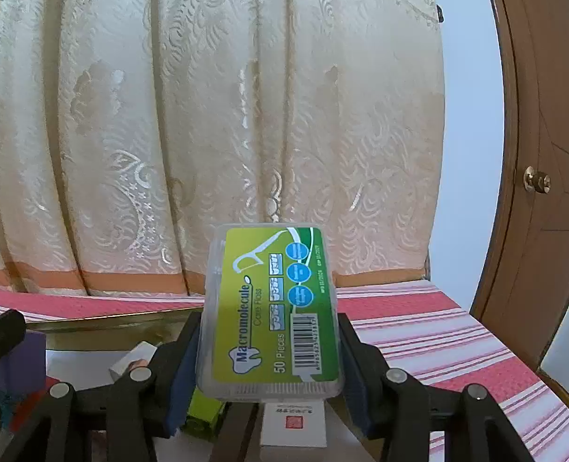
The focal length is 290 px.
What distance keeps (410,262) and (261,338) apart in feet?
1.279

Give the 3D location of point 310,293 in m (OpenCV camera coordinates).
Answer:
(0.010, 0.024, 0.108)

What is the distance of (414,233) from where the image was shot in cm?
40.0

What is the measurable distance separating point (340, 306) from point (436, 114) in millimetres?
292

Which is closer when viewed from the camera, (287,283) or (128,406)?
(128,406)

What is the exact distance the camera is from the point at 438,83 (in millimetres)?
310

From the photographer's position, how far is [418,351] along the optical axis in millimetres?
272

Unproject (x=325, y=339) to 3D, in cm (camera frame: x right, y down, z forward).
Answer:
(1.5, 3.8, 9.6)

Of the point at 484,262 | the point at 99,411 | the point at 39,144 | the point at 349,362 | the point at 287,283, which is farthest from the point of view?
the point at 484,262

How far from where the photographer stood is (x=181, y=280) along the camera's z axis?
1.184 feet

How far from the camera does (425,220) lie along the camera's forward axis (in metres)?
0.392

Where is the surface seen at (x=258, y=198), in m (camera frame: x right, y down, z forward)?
(-0.030, -0.038, 0.335)

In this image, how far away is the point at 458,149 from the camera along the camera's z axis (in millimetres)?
456

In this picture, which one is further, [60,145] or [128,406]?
[60,145]

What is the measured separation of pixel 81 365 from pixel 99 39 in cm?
35.6

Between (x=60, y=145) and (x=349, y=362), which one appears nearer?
(x=349, y=362)

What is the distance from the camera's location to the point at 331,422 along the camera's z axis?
0.581ft

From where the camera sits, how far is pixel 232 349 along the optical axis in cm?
9.2

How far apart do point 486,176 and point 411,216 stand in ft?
0.895

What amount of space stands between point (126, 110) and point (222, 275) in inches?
10.51

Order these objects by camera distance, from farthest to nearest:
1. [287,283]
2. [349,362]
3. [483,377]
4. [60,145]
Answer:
[60,145]
[483,377]
[287,283]
[349,362]

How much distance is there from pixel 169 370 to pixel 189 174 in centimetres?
28.5

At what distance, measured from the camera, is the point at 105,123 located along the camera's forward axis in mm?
268
